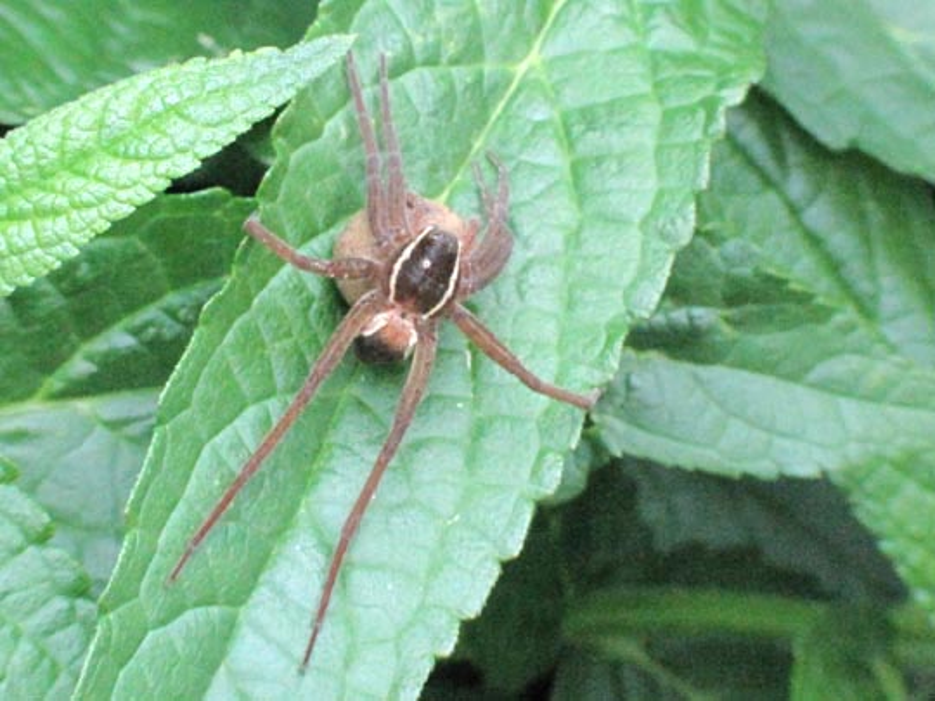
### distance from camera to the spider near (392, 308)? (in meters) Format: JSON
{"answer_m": 0.193}

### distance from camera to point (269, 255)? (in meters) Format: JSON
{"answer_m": 0.179}

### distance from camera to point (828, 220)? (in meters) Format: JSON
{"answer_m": 0.224}

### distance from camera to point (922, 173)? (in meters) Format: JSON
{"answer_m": 0.218}

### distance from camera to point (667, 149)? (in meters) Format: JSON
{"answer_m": 0.191}

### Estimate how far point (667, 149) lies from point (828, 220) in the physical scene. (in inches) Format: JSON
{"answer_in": 1.5}

